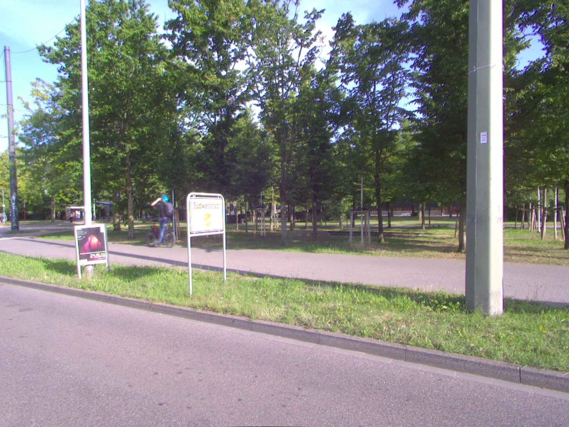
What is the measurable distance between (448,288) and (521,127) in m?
5.82

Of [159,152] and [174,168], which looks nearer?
[174,168]

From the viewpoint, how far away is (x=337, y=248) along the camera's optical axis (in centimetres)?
1129

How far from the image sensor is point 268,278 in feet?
22.4

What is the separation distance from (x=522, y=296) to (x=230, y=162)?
10.6m

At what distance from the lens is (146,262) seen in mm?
9494

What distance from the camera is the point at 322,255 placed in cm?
1027

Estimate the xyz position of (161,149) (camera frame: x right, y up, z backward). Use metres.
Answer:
(-6.35, 3.15, -17.72)

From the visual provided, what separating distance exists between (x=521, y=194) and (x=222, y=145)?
10552mm

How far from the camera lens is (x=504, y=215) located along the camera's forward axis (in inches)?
187

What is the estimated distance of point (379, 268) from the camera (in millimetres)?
8220

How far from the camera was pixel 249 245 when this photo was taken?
13367 millimetres

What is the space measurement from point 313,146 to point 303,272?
10.1 m

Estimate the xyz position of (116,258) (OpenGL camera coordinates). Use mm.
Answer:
(-5183, -1324, -10469)

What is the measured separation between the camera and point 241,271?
8.08 m

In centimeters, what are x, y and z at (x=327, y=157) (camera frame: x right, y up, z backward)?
(167, 212, -1388)

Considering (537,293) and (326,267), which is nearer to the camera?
(537,293)

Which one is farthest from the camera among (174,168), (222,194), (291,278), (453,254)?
(174,168)

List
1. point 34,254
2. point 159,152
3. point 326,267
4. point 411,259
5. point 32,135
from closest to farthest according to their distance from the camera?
point 326,267 → point 411,259 → point 34,254 → point 159,152 → point 32,135

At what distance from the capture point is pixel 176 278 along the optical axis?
7.17 m

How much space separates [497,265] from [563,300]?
5.37 feet

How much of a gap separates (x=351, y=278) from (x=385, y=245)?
22.2 feet

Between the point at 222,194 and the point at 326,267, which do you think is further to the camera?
the point at 222,194
